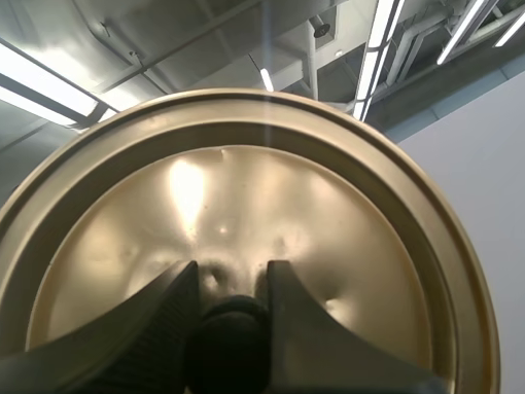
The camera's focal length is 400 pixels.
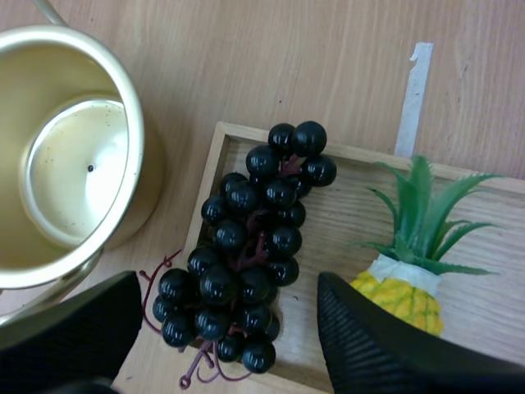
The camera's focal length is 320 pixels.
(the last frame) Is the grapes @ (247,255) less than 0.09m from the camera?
No
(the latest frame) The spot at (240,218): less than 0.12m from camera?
No
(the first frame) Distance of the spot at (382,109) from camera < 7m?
Yes
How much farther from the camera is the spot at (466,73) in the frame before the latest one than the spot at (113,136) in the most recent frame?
3.19m
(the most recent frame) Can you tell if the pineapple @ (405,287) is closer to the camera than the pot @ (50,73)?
Yes
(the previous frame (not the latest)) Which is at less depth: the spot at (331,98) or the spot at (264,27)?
The spot at (264,27)
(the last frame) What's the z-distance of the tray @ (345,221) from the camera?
0.22m
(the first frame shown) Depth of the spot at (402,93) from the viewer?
3.61m
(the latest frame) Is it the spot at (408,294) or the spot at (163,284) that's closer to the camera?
The spot at (408,294)
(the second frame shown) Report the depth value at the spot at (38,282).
0.18m
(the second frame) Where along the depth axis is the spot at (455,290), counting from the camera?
0.20m
